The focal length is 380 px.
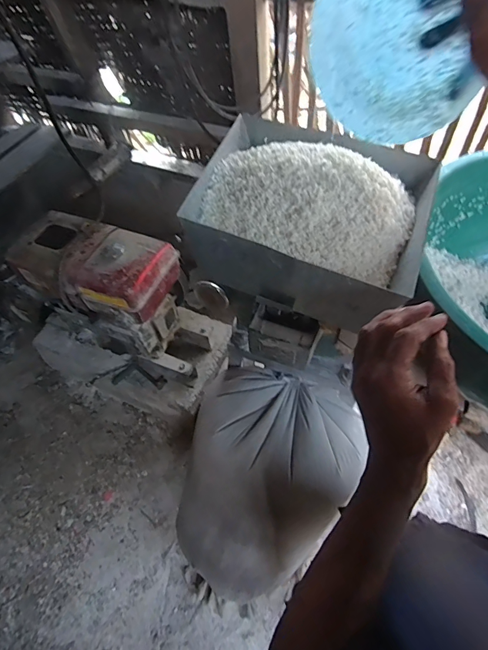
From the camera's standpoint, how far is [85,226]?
3.503 feet

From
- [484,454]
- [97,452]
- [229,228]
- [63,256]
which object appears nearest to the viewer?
[229,228]

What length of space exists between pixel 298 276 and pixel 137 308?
666mm

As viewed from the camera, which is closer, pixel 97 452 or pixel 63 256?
pixel 63 256

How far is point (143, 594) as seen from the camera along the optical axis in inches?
47.40

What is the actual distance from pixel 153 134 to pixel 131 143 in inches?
3.75

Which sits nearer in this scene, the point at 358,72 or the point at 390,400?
the point at 390,400

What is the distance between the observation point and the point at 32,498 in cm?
134.1

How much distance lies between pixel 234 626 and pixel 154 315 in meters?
0.976

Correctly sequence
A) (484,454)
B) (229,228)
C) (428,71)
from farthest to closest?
(484,454) → (229,228) → (428,71)

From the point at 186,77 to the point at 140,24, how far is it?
0.185 metres

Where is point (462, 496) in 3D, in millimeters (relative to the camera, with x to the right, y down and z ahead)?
(727, 571, 1252)

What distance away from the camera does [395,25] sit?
1.156 ft

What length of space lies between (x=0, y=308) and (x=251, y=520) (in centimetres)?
140.6

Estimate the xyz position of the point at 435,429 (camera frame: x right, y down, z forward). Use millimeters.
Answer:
(154, 84, 302)

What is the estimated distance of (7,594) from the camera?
3.957ft

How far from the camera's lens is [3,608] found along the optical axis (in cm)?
118.6

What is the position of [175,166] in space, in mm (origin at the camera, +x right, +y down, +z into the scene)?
(-277, -643, 1520)

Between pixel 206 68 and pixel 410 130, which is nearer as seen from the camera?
pixel 410 130

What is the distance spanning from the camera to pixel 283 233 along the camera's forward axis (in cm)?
45.7

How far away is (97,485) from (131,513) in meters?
0.162

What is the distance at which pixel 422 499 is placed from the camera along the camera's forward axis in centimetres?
124.5

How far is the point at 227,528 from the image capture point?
0.930 metres
